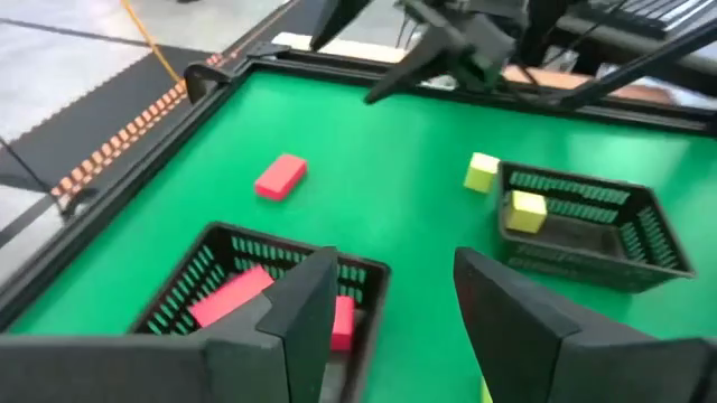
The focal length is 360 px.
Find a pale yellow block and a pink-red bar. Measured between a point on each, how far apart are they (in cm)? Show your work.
Pale yellow block: at (484, 162), depth ≈ 42.5 cm
Pink-red bar: at (275, 184), depth ≈ 40.3 cm
Difference in the image plane ≈ 24.2 cm
Depth difference = 42.5 − 40.3 = 2.2 cm
Total distance = √(difference in the image plane² + depth difference²) = √(24.2² + 2.2²) = 24.3 cm
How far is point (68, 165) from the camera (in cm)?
174.1
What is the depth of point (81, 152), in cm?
180.6
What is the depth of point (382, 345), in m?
0.303
